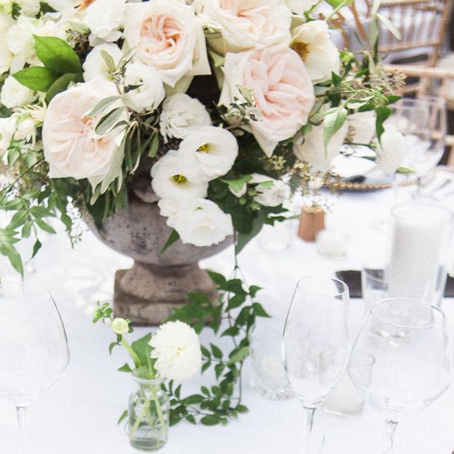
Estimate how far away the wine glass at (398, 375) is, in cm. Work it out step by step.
Edge pixels: (387, 298), (387, 451)
Actual size ≈ 16.1 cm
Apparent size = 451 - 298 = 153 px
Focal length ≈ 740 px
Distance from the camera = focal length * actual size / apparent size = 740 * 16.1 / 153 = 77.9 cm
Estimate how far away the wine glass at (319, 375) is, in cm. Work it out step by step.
Edge pixels: (315, 276), (315, 452)
Actual size ≈ 18.0 cm
Apparent size = 452 - 276 = 176 px
Distance from the camera = focal length * actual size / apparent size = 740 * 18.0 / 176 = 75.7 cm
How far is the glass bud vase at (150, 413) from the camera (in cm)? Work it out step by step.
Edge pixels: (148, 378), (146, 451)
Actual size ≈ 8.4 cm
Apparent size = sqrt((148 - 146)^2 + (451 - 378)^2) = 73 px
Distance from the camera = focal length * actual size / apparent size = 740 * 8.4 / 73 = 85.2 cm
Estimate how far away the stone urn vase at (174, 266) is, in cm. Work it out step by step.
Edge pixels: (112, 299), (232, 237)
Actual size ≈ 19.6 cm
Apparent size = sqrt((232 - 112)^2 + (299 - 237)^2) = 135 px
Distance from the camera = focal length * actual size / apparent size = 740 * 19.6 / 135 = 107.4 cm
